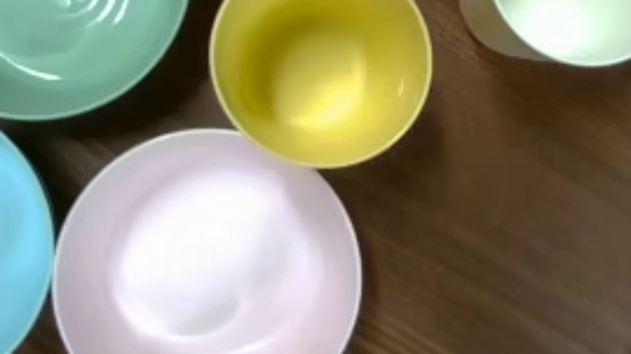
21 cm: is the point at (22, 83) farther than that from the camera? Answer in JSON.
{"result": true}

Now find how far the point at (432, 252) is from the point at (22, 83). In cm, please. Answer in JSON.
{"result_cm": 19.8}

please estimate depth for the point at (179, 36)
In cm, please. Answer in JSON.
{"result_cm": 34.4}

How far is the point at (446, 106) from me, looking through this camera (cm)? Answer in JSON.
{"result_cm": 35.2}

